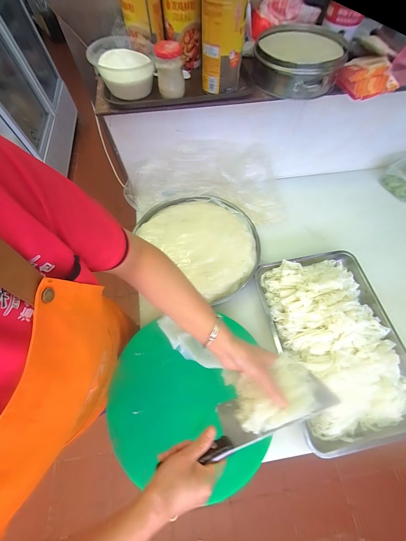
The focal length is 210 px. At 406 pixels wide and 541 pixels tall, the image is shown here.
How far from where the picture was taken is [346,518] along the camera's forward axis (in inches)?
38.36

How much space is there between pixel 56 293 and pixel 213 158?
0.651m

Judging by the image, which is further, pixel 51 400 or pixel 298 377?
pixel 298 377

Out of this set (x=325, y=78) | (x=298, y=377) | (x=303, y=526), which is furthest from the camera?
(x=303, y=526)

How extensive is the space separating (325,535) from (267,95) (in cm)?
179.6

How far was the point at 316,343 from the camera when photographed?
1.757ft

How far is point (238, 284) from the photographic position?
2.069ft

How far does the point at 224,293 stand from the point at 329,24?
2.361 ft

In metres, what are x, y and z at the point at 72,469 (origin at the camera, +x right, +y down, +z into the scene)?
(-0.672, 1.024, 1.058)

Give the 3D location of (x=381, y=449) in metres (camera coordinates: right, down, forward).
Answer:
(0.889, 0.892, 1.024)

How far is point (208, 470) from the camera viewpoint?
30.8 cm

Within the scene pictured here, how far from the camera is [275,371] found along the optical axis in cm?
38.8

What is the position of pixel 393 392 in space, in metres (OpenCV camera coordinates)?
(0.465, 0.298, 0.503)

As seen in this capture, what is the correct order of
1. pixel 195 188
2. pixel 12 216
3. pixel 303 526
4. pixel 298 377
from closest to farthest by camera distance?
pixel 12 216, pixel 298 377, pixel 195 188, pixel 303 526

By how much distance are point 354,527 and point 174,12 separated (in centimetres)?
206.0

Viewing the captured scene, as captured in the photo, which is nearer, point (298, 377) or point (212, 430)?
point (212, 430)

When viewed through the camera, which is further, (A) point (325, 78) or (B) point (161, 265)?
(A) point (325, 78)

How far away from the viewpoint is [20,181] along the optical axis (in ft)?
0.570

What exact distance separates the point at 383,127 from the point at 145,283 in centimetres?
91.1

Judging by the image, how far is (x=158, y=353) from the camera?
21.65 inches

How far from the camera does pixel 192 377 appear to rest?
51.4 centimetres

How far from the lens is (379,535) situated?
93.9 centimetres

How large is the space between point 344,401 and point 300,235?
504 millimetres
